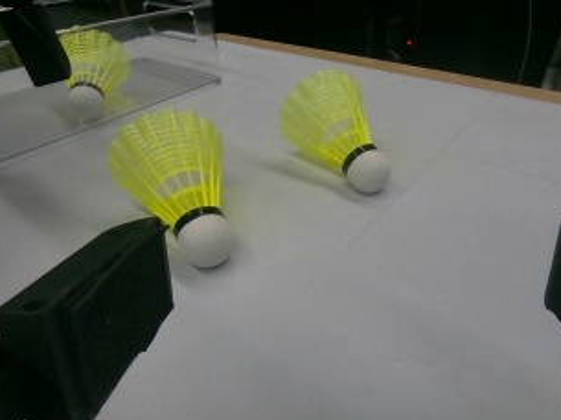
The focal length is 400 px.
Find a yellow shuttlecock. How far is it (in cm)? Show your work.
Location: (96, 54)
Edges: (92, 29), (103, 111)
Size in the image = √((103 − 92)² + (111 − 29)²) = 83 px
Physical size ≈ 6.5 cm
Depth = focal length × physical size / size in the image = 400 × 6.5 / 83 = 31.3 cm
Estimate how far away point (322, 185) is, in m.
0.262
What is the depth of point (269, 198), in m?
0.250
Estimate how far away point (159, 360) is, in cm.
15.9
